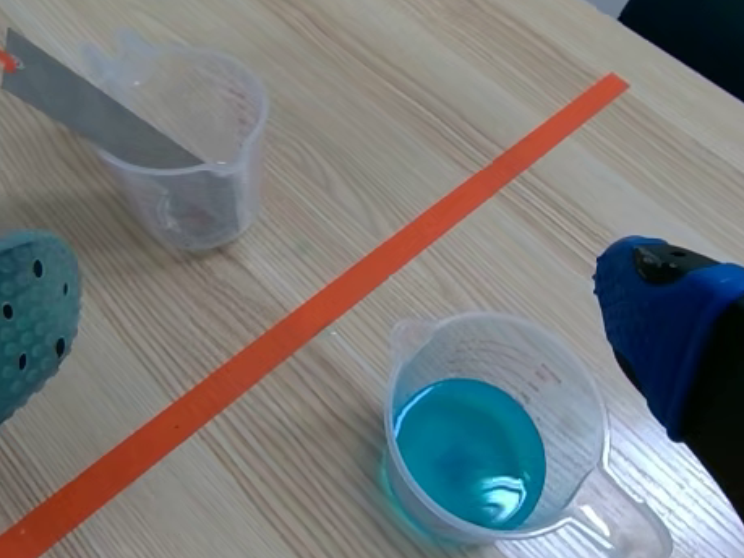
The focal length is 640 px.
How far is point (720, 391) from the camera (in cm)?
8.7
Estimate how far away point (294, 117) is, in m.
0.45
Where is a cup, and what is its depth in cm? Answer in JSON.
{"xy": [483, 385], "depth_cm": 32.3}
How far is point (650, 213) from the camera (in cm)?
44.0
